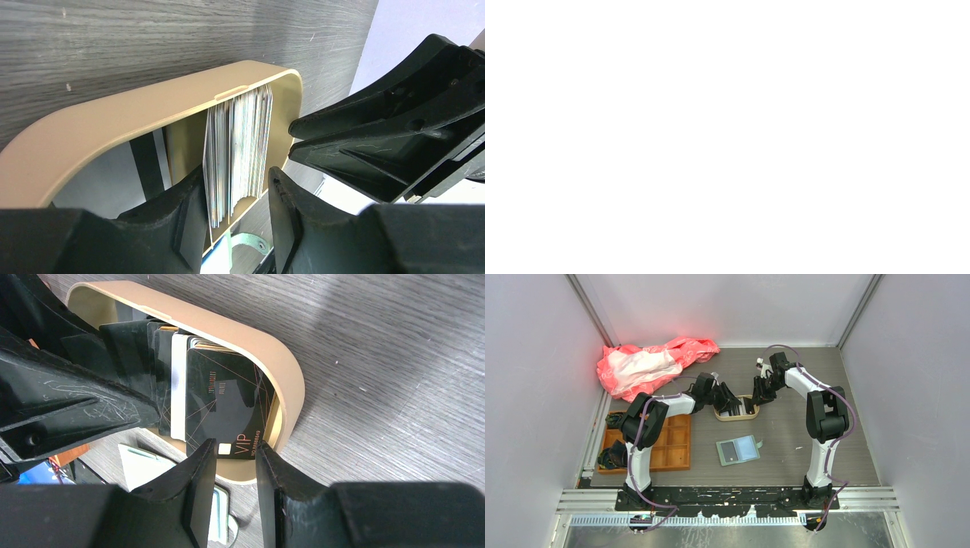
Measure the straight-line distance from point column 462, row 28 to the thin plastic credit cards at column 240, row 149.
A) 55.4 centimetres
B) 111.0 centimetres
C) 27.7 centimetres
A
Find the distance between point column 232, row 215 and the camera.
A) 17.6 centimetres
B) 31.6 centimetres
A
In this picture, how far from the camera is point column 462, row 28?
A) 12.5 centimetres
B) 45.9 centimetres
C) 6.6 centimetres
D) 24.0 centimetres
B
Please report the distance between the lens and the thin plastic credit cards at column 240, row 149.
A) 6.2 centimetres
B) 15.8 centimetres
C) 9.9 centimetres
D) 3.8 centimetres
B
